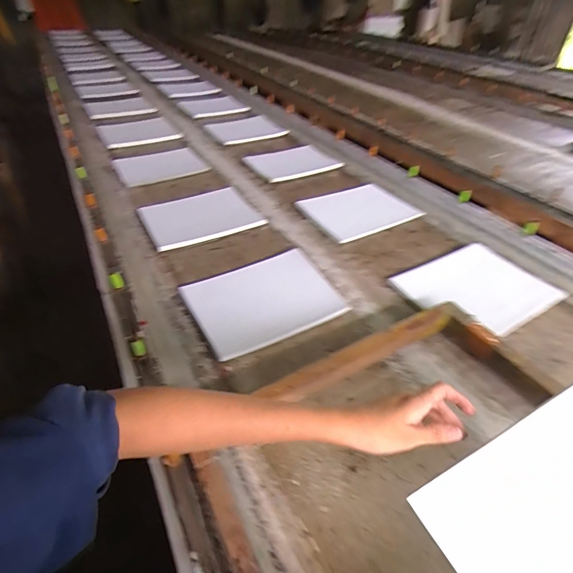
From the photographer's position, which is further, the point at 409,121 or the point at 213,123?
the point at 409,121

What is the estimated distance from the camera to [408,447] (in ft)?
1.07

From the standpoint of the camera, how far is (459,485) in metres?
0.33

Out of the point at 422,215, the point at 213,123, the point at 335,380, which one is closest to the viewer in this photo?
the point at 335,380

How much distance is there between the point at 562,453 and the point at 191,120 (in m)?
1.65

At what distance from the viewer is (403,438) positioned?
326 mm

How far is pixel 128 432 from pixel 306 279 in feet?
1.66

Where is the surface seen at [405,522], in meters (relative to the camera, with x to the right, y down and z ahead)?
(0.141, 0.280, 0.424)

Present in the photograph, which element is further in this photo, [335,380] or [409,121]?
[409,121]

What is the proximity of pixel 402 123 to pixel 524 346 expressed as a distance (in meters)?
1.46

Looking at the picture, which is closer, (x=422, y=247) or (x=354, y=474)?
(x=354, y=474)

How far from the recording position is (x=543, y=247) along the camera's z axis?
0.81 m

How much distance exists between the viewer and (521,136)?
1.61 metres

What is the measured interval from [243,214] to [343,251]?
383mm

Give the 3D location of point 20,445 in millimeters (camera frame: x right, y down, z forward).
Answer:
(-172, 103, 232)

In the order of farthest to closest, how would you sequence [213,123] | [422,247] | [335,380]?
1. [213,123]
2. [422,247]
3. [335,380]

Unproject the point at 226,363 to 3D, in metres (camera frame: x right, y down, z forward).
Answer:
(-0.100, 0.128, 0.592)

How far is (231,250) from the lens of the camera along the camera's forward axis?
2.742ft

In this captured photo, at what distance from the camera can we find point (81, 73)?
81.47 inches

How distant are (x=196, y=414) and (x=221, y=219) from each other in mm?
869

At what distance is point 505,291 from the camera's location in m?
0.73

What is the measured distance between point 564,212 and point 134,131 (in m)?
1.52

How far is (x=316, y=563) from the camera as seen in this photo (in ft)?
1.30
